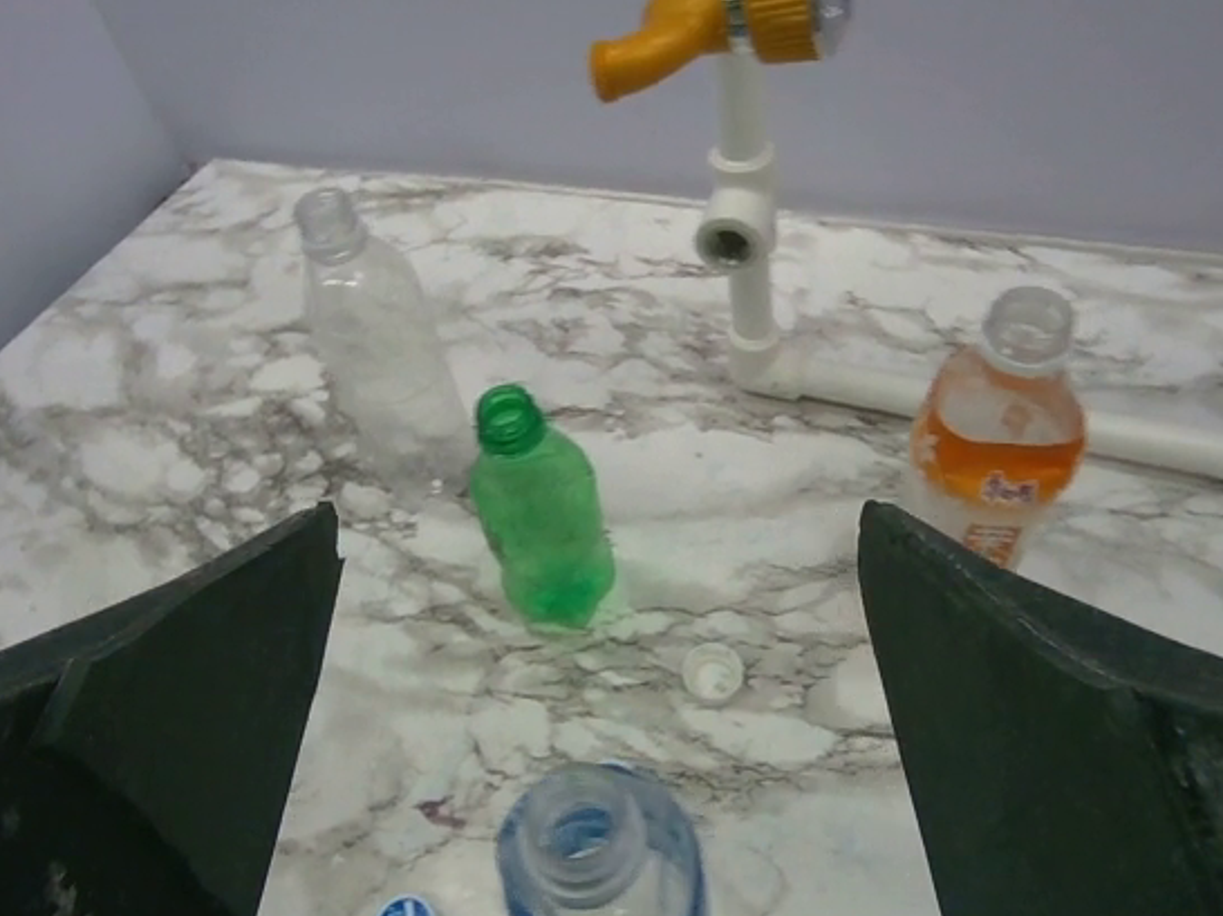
[request] With +z pointing forward from the camera, does the blue-label bottle at pixel 601,870 have the greater z coordinate compared with the green bottle at pixel 543,513?
[reply] No.
[request] If you moved each item into the custom-cut foam slot meant for the other, which would refuse to go in, the white cap at pixel 713,670 or the green bottle at pixel 543,513?
[reply] The green bottle.
[request] Sorting the green bottle at pixel 543,513 and the white cap at pixel 713,670 by pixel row counted from the top, largest first, which ends up first in the list: the green bottle at pixel 543,513 or the white cap at pixel 713,670?
[reply] The white cap.
[request] Is this statement false or true: the green bottle at pixel 543,513 is larger than the white cap at pixel 713,670 in real life?
[reply] True.
